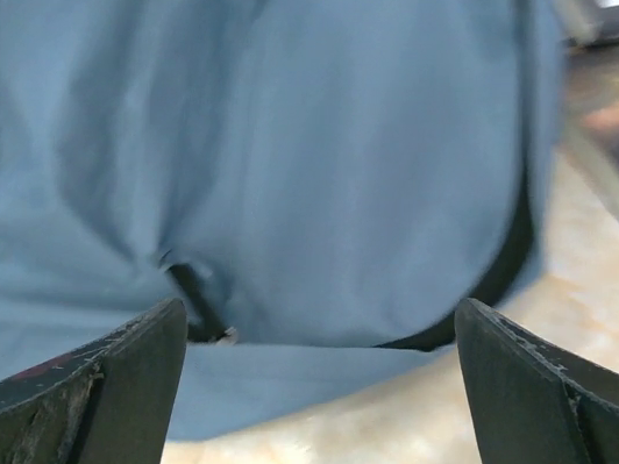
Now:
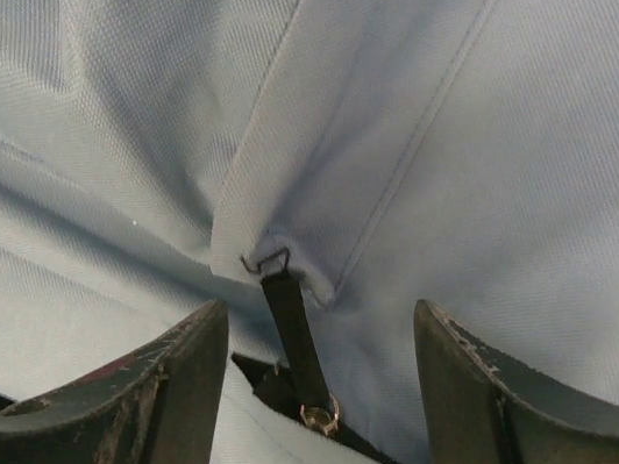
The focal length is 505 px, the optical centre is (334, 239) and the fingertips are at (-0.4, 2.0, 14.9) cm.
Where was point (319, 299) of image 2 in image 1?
[204, 276]
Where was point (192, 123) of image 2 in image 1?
[116, 209]
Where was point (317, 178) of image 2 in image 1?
[187, 219]
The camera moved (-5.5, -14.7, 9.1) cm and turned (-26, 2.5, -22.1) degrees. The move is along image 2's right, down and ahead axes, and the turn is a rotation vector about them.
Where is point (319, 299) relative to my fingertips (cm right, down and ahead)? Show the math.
In image 1: (204, 276)
Lens distortion: small
Corrected for the turn = (204, 276) rotated by (26, -2.5, 22.1) degrees = (209, -23)
Shift in y = -23 - 299 = -322 px
Pixels from centre = -23 - 239 = -262 px
Depth = (focal length · move down - pixels from centre · move ahead) / shift = (505 · (-14.7) - (-262) · 9.1) / (-322) = (-7423.5 - (-2384.2)) / (-322) = -5039.3 / (-322) = 15.7 cm
Right of the camera = (x - centre x) · depth / focal length = (319 - 334) · 15.7 / 505 = -0.5 cm
Down from the camera = (y - centre y) · depth / focal length = (299 - 239) · 15.7 / 505 = 1.9 cm
Offset = (right, down, depth) - fingertips = (-0.5, 1.9, 15.7) - (-0.4, 2.0, 14.9) = (-0.1, -0.1, 0.8) cm
Between the fingers? maybe
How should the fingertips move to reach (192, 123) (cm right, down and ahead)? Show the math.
In image 1: (116, 209)
Lens distortion: small
Corrected for the turn = (116, 209) rotated by (26, -2.5, 22.1) degrees = (128, -154)
Shift in y = -154 - 123 = -277 px
Pixels from centre = -154 - 239 = -393 px
Depth = (focal length · move down - pixels from centre · move ahead) / shift = (505 · (-14.7) - (-393) · 9.1) / (-277) = (-7423.5 - (-3576.3)) / (-277) = -3847.2 / (-277) = 13.9 cm
Right of the camera = (x - centre x) · depth / focal length = (192 - 334) · 13.9 / 505 = -3.9 cm
Down from the camera = (y - centre y) · depth / focal length = (123 - 239) · 13.9 / 505 = -3.2 cm
Offset = (right, down, depth) - fingertips = (-3.9, -3.2, 13.9) - (-0.4, 2.0, 14.9) = (-3.5, -5.2, -1.0) cm
Between the fingers? no
